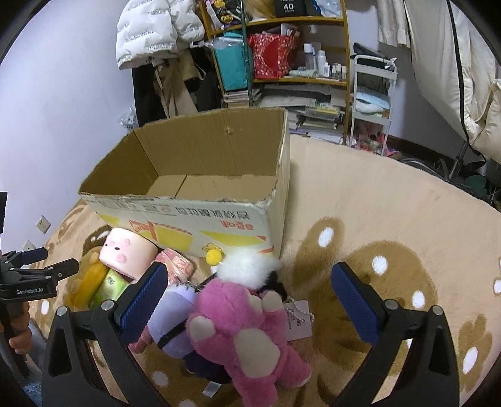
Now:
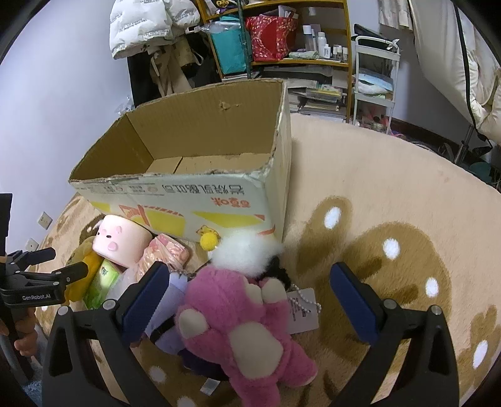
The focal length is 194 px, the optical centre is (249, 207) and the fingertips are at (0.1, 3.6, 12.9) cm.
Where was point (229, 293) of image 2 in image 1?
[234, 303]
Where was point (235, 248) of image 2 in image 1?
[239, 264]
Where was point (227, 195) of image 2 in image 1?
[234, 219]
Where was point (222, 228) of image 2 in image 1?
[227, 246]
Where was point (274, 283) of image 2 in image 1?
[273, 295]
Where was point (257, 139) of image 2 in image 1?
[259, 163]
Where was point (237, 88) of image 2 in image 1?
[241, 115]
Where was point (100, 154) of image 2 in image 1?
[108, 169]
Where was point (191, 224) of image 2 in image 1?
[198, 241]
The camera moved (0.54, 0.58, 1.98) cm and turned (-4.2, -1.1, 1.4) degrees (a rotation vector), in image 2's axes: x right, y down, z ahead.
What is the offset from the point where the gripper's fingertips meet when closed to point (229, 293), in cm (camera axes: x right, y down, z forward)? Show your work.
Same point in image 1: (234, 303)
Lens distortion: too large to triangulate
Depth ≈ 10.3 cm
Right of the camera ≈ -1.2 cm
Down from the camera ≈ 4.9 cm
From the fingertips = (right, down, depth) - fingertips = (-1.2, 4.9, 10.3) - (0.1, 3.6, 12.9) = (-1.3, 1.3, -2.6) cm
Would the fingertips close on that exact spot? maybe
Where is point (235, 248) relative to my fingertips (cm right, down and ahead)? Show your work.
Same point in image 1: (239, 264)
Lens distortion: small
Without the rotation = (239, 264) rotated by (4.2, 1.1, -1.4) degrees = (244, 249)
Shift in x = 244 - 235 = 9 px, too small to triangulate
Depth ≈ 14.4 cm
Right of the camera = (x - centre x) * depth / focal length = (235 - 249) * 14.4 / 194 = -1.0 cm
Down from the camera = (y - centre y) * depth / focal length = (248 - 207) * 14.4 / 194 = 3.0 cm
From the fingertips = (right, down, depth) - fingertips = (-1.0, 3.0, 14.4) - (0.1, 3.6, 12.9) = (-1.1, -0.6, 1.5) cm
Would the fingertips close on that exact spot? no
